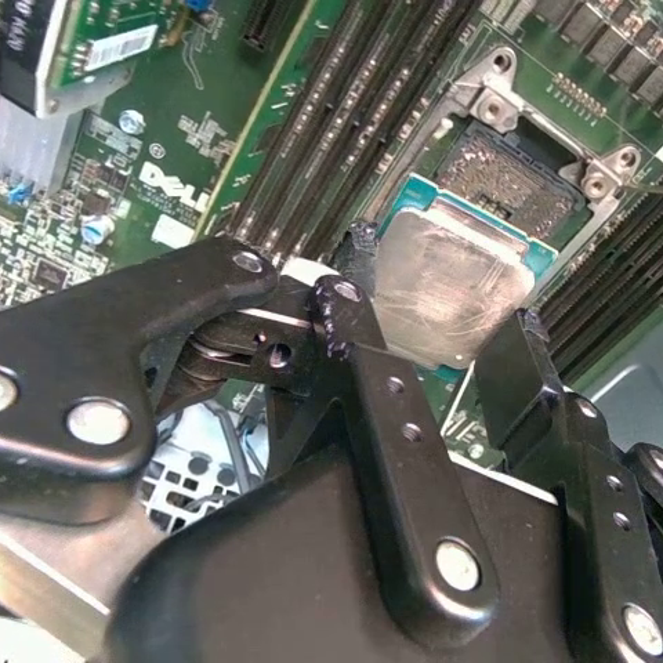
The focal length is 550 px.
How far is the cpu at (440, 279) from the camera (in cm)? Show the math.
True size: about 4.1 cm
Edge pixels: (376, 243), (505, 316)
Size in the image = sqrt((505 - 376)^2 + (316 - 243)^2) = 148 px
Distance from the camera = focal length * true size / size in the image = 550 * 4.1 / 148 = 15.2 cm
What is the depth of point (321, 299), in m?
0.106
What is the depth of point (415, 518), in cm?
6.3
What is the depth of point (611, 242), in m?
0.207
